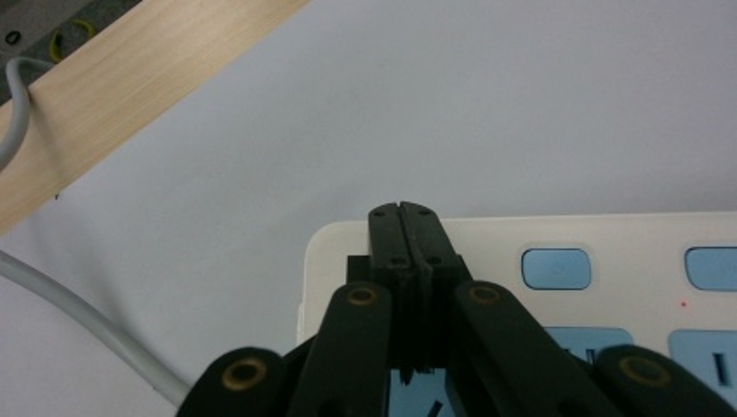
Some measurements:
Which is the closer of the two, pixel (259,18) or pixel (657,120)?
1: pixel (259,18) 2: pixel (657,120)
2
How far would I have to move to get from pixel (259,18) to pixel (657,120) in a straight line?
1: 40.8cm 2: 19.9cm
2
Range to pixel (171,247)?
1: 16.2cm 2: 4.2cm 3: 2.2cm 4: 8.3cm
1
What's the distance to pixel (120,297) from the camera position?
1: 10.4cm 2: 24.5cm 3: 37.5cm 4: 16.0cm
4
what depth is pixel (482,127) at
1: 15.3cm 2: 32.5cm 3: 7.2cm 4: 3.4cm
1
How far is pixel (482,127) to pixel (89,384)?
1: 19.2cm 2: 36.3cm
1
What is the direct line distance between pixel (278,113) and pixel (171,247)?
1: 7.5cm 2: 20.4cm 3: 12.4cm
1
